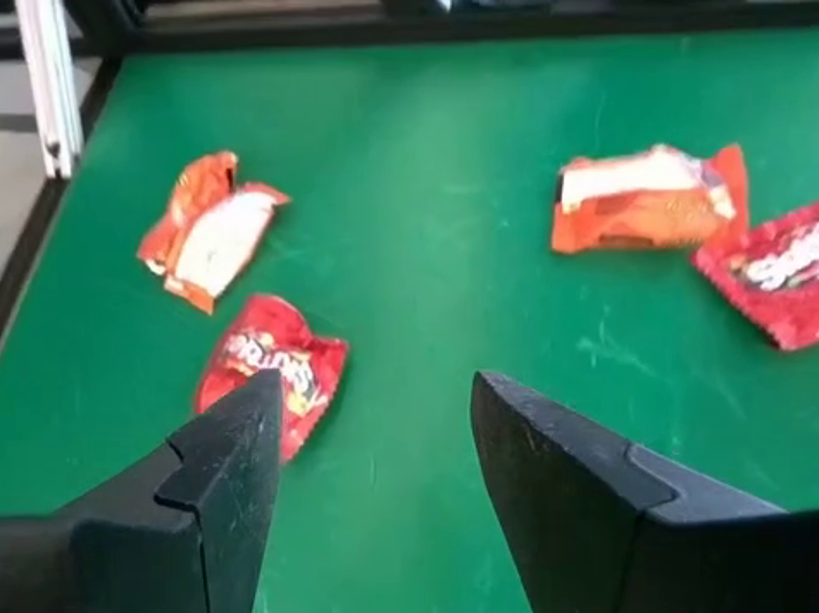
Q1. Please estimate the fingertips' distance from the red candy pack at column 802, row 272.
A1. 9.1 inches.

